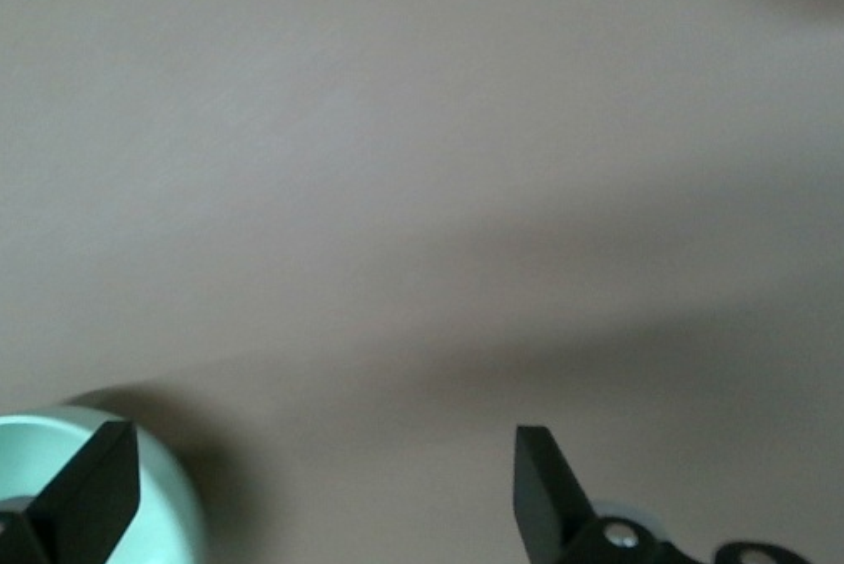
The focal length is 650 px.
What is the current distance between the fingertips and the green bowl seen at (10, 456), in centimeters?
Approximately 21 centimeters
